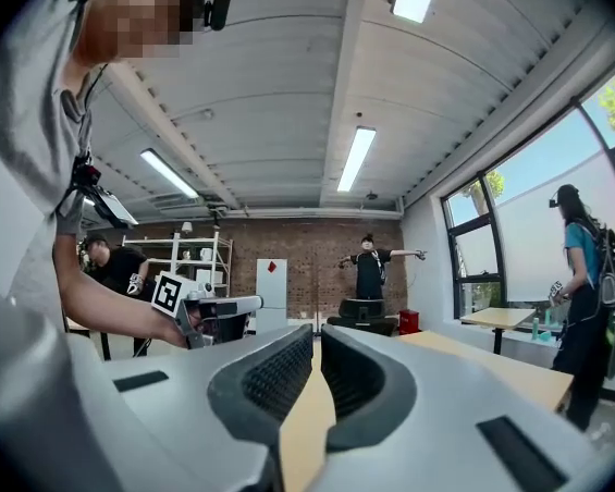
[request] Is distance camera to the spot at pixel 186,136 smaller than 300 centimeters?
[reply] yes
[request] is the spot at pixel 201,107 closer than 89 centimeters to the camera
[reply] no
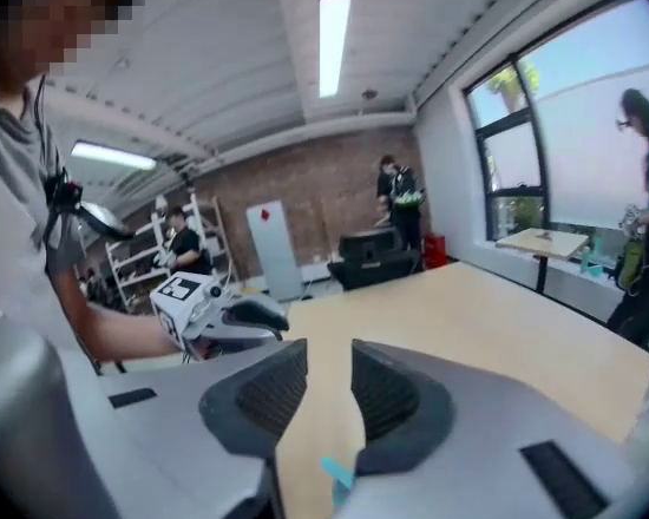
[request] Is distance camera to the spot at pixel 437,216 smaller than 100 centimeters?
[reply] no
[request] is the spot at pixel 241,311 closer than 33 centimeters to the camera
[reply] yes
